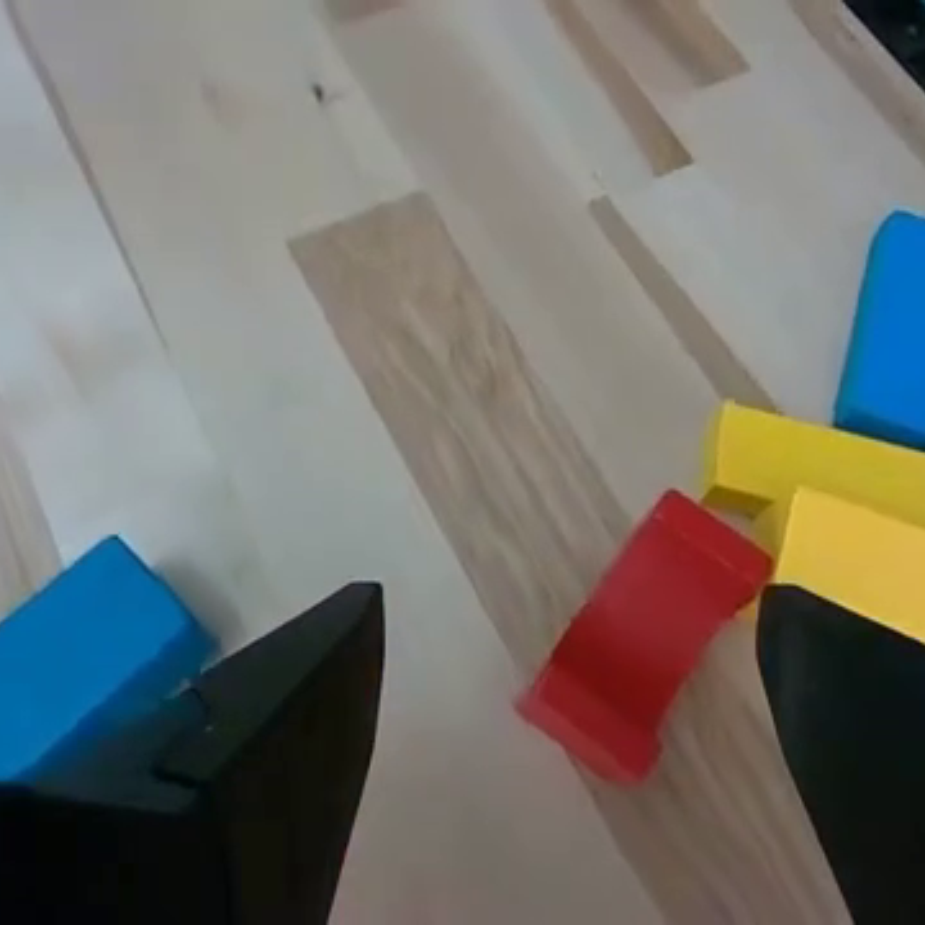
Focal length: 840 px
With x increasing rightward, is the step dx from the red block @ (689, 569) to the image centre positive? no
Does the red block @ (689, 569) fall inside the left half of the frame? no
